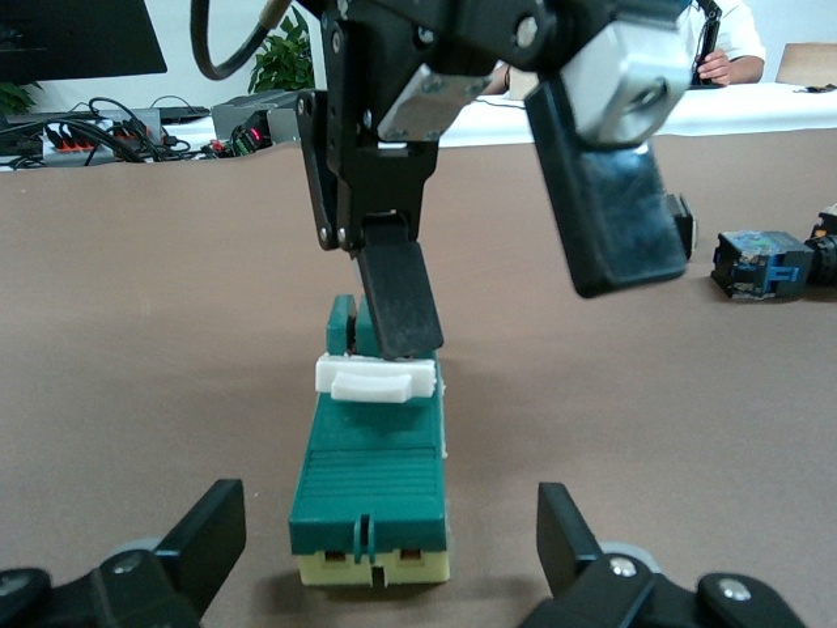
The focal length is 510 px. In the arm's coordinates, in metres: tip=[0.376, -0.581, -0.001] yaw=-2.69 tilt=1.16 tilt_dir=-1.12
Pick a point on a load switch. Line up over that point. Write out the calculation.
Load switch: at (373, 458)
Going straight down, the gripper lands at: (390, 511)
Offset right in the image ≈ -0.004 m
Offset up in the image ≈ 0.001 m
Image right, in the arm's axes = (cos(yaw), sin(yaw)) = (cos(-2.69), sin(-2.69)) = (-0.900, -0.436)
Image up, in the arm's axes = (-sin(yaw), cos(yaw)) = (0.436, -0.900)
Move = offset right · image right + offset up · image up = -0.004 · (-0.900, -0.436) + 0.001 · (0.436, -0.900) = (0.004, 0.001) m
Target = tip + move = (0.376, -0.581) + (0.004, 0.001) = (0.380, -0.580) m
Distance to move = √(0.004² + 0.001²) = 0.004 m
Lined up to begin with (within 0.02 m)? 0.004 < 0.02, so yes
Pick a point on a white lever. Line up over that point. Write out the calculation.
White lever: at (377, 377)
Going straight down, the gripper lands at: (390, 511)
Offset right in the image ≈ -0.003 m
Offset up in the image ≈ 0.024 m
Image right, in the arm's axes = (cos(yaw), sin(yaw)) = (cos(-2.69), sin(-2.69)) = (-0.900, -0.436)
Image up, in the arm's axes = (-sin(yaw), cos(yaw)) = (0.436, -0.900)
Move = offset right · image right + offset up · image up = -0.003 · (-0.900, -0.436) + 0.024 · (0.436, -0.900) = (0.013, -0.020) m
Target = tip + move = (0.376, -0.581) + (0.013, -0.020) = (0.389, -0.601) m
Distance to move = √(0.013² + (-0.020)²) = 0.024 m
Lined up to begin with (within 0.02 m)? 0.024 ≥ 0.02, so no
